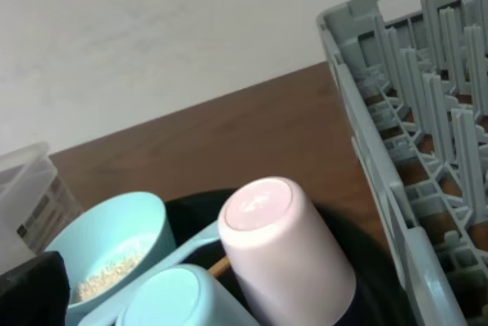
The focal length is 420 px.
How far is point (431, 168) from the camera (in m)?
0.33
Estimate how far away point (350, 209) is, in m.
0.34
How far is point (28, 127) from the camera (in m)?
0.66
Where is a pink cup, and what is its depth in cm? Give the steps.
Pixel: (295, 274)
Opposite edges: (240, 285), (329, 231)
Span in the image = √((329 - 240)² + (285 - 231)²) = 104 px
Real span ≈ 6.4 cm
Distance = focal length · real span / span in the image = 420 · 6.4 / 104 = 25.8 cm
